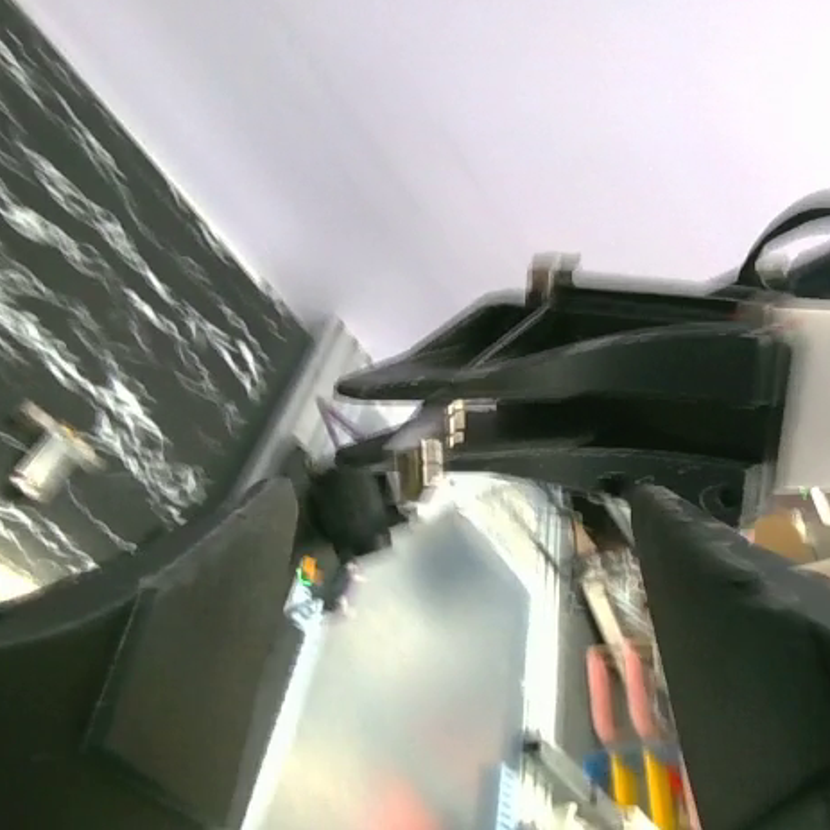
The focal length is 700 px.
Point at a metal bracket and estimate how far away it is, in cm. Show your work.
Pixel: (60, 452)
Edges: (24, 495), (68, 427)
Apparent size = √((68 − 24)² + (495 − 427)²) = 81 px
Physical size ≈ 5.6 cm
Distance from the camera = focal length × physical size ÷ apparent size = 700 × 5.6 ÷ 81 = 48.4 cm
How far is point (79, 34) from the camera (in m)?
0.660
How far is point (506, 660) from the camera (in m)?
0.936
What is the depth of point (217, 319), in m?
0.688
